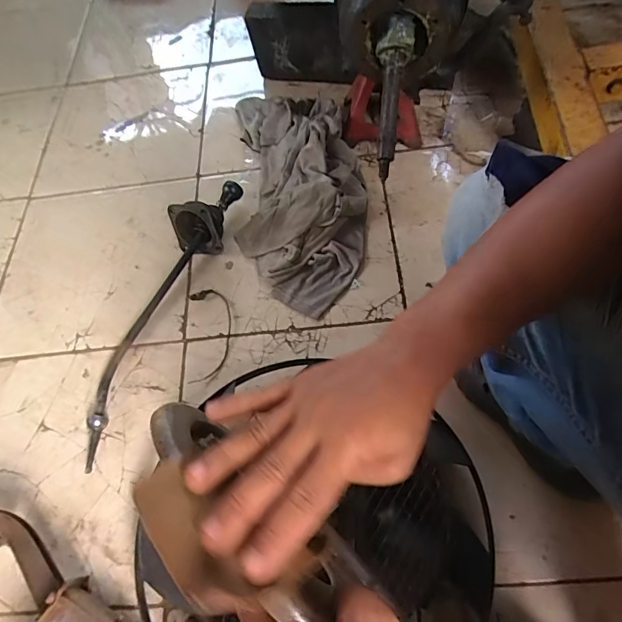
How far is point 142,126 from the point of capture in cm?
102.6

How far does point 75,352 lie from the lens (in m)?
0.792

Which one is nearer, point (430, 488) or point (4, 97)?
point (430, 488)

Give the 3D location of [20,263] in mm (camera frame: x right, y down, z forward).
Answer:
(-590, -97, 882)

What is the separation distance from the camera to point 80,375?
2.531 ft

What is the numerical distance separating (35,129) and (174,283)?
58.8cm

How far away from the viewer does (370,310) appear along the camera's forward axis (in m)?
0.778

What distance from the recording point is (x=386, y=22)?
0.611 metres

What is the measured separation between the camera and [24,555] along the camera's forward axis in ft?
1.923

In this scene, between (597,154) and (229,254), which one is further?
(229,254)

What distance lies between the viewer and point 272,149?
0.946 meters

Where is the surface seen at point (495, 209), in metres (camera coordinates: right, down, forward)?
(0.153, -0.085, 0.362)

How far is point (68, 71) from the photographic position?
1.170 meters

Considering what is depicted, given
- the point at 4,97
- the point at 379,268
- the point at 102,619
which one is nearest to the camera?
the point at 102,619

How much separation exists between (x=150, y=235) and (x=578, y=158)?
0.779 m

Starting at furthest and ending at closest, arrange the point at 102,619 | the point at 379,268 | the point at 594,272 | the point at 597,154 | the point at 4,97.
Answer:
the point at 4,97 > the point at 379,268 > the point at 102,619 > the point at 594,272 > the point at 597,154

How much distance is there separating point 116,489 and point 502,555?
57.4cm

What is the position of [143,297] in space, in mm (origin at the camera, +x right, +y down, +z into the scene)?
(-318, -25, 828)

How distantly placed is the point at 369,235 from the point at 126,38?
3.010 ft

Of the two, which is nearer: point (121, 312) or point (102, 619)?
point (102, 619)

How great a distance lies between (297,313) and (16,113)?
0.896m

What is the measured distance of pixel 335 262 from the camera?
2.695 feet

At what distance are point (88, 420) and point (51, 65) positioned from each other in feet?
3.313
